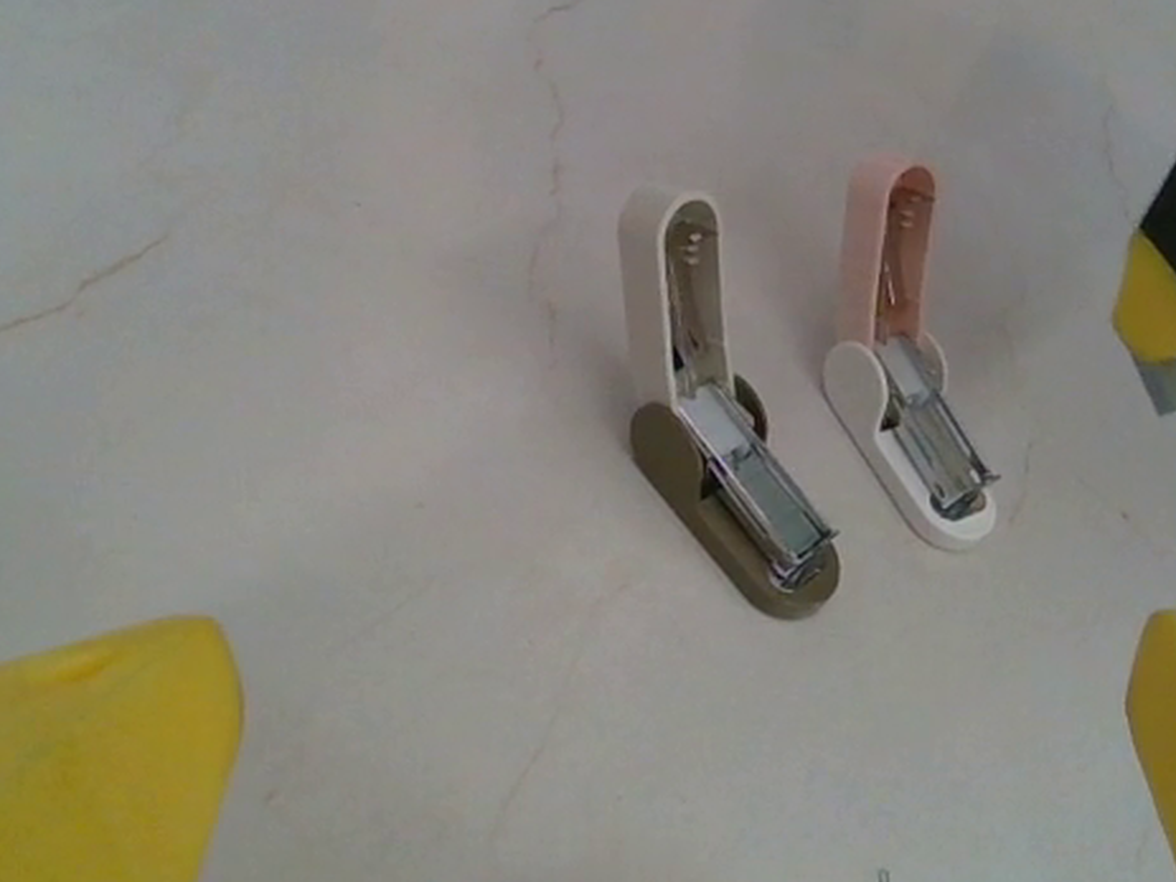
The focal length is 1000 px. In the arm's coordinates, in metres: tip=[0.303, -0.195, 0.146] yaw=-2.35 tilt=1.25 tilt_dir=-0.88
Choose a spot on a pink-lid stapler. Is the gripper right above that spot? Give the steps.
Pink-lid stapler: at (913, 410)
Where the gripper would land: below the picture
Error right in the picture: about 0.106 m
Error up in the picture: about 0.139 m
Picture right, in the arm's axes = (cos(yaw), sin(yaw)) = (cos(-2.35), sin(-2.35)) = (-0.703, -0.711)
Picture up, in the arm's axes = (-sin(yaw), cos(yaw)) = (0.711, -0.703)
Move = error right * picture right + error up * picture up = 0.106 * (-0.703, -0.711) + 0.139 * (0.711, -0.703) = (0.024, -0.173) m
New position = tip + move = (0.303, -0.195) + (0.024, -0.173) = (0.327, -0.368) m
Length of the move = sqrt(0.024^2 + (-0.173)^2) = 0.175 m
Lined up (within 0.02 m)? 0.175 >= 0.02, so no
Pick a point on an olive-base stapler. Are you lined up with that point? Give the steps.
Olive-base stapler: at (735, 479)
Where the gripper would land: below the picture
Error right in the picture: about 0.049 m
Error up in the picture: about 0.104 m
Picture right, in the arm's axes = (cos(yaw), sin(yaw)) = (cos(-2.35), sin(-2.35)) = (-0.703, -0.711)
Picture up, in the arm's axes = (-sin(yaw), cos(yaw)) = (0.711, -0.703)
Move = error right * picture right + error up * picture up = 0.049 * (-0.703, -0.711) + 0.104 * (0.711, -0.703) = (0.039, -0.108) m
New position = tip + move = (0.303, -0.195) + (0.039, -0.108) = (0.342, -0.303) m
Length of the move = sqrt(0.039^2 + (-0.108)^2) = 0.115 m
Lined up (within 0.02 m)? 0.115 >= 0.02, so no
